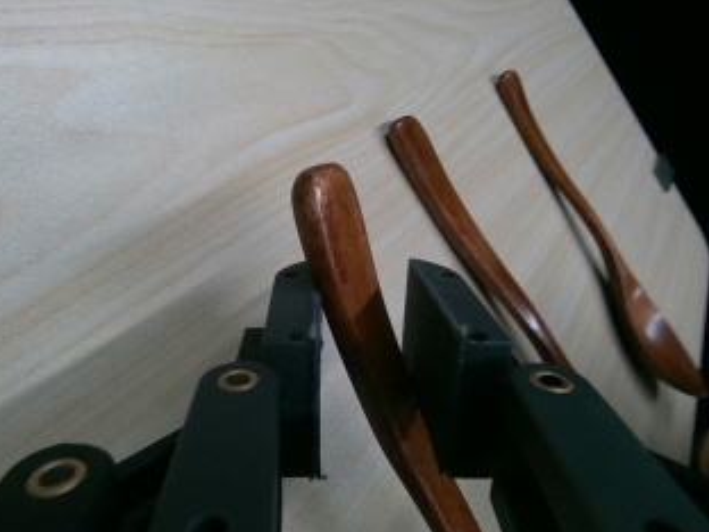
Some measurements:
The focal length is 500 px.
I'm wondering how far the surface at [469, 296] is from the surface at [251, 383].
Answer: Close to 40 mm.
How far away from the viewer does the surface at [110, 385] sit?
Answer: Around 90 mm.
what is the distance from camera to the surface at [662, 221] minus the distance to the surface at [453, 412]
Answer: The gap is 296 mm.
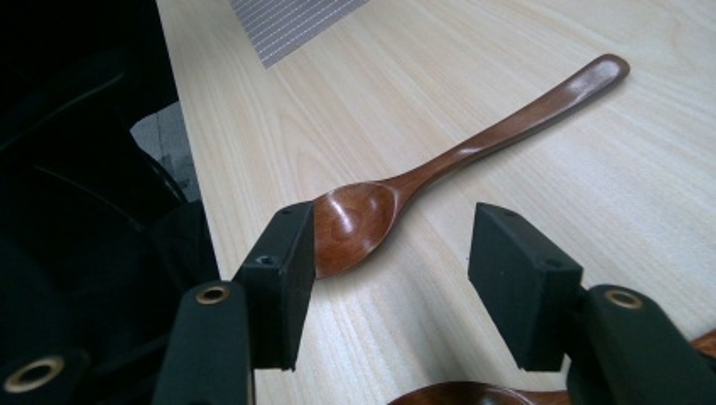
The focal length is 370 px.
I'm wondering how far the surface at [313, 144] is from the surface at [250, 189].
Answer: Close to 46 mm.
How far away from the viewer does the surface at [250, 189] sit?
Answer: Around 217 mm.
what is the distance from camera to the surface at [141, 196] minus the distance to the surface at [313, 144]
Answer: The gap is 261 mm.
